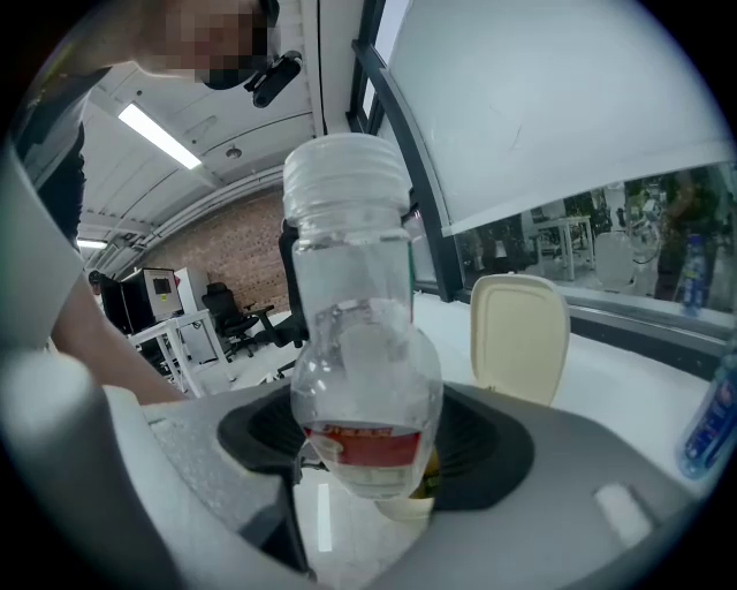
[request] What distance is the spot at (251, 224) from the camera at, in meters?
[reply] Around 2.521 meters
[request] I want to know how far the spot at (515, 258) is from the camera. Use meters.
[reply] Around 0.586 meters
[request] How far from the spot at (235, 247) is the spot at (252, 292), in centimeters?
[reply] Around 85.0 centimeters
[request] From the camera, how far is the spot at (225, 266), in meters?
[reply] Around 2.517 meters
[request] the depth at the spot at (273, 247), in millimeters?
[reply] Around 2653 millimeters
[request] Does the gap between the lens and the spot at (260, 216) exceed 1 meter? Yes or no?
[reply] Yes
